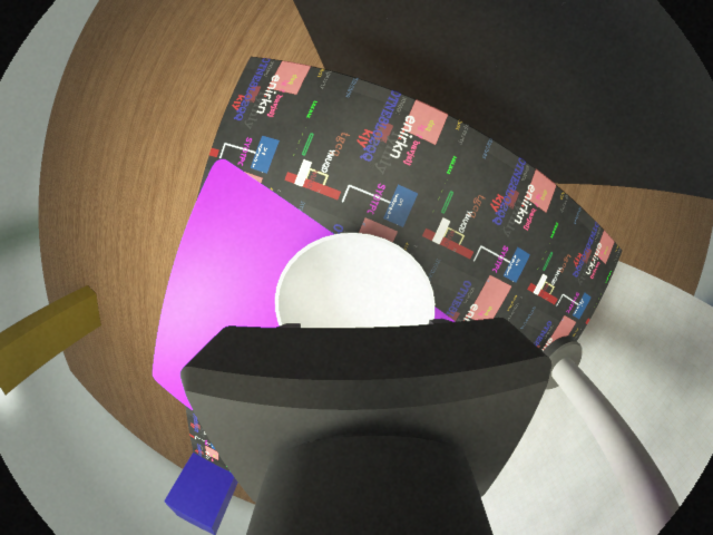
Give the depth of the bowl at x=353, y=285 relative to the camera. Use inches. 10.4
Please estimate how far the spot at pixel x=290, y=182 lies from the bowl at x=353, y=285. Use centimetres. 12.7
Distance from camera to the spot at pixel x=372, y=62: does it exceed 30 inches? no
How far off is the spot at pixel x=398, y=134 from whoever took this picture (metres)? 0.220
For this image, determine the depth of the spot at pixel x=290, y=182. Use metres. 0.241
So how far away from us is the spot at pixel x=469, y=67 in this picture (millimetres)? 241
